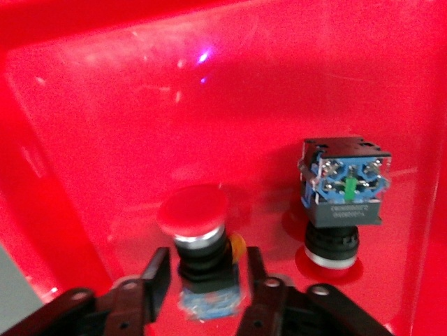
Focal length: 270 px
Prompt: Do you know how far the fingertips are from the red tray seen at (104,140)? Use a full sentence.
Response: From the fingertips, the distance to the red tray seen at (104,140) comes to 9.8 centimeters.

